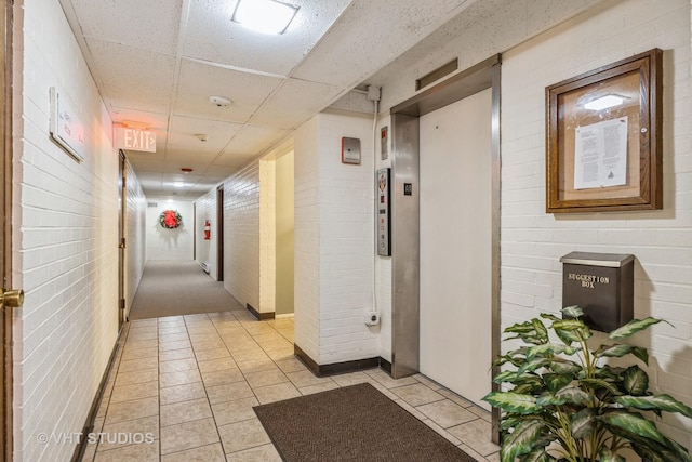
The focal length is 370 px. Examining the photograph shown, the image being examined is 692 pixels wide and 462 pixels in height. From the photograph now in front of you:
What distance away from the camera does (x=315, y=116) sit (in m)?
3.37

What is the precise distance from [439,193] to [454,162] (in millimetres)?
281

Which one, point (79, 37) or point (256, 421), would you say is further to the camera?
point (256, 421)

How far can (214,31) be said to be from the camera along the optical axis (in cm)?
199

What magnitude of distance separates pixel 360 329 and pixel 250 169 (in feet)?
11.5

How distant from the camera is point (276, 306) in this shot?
5.40 m

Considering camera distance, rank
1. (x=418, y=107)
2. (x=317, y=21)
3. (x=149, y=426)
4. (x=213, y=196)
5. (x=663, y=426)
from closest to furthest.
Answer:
(x=663, y=426), (x=317, y=21), (x=149, y=426), (x=418, y=107), (x=213, y=196)

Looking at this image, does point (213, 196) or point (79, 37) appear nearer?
point (79, 37)

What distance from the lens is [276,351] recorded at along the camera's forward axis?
13.0 feet

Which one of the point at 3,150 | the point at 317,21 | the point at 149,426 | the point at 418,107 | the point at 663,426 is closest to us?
the point at 3,150

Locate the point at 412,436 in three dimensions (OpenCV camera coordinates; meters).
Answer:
(0.42, 1.29, 2.32)

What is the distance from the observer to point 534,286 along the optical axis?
2012mm

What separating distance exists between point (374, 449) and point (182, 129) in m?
3.48

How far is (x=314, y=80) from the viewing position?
264cm

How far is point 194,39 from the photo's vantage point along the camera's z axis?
80.9 inches

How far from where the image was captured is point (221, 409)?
2.69 metres

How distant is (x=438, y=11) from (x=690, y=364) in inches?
73.4

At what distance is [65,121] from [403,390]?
283 centimetres

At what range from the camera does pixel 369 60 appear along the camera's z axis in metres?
2.35

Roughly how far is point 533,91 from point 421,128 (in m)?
1.31

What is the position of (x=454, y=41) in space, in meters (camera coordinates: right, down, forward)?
(0.74, -1.29, 2.53)

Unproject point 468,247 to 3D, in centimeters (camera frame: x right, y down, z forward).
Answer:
(91, 12, 276)

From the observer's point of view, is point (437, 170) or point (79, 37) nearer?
point (79, 37)
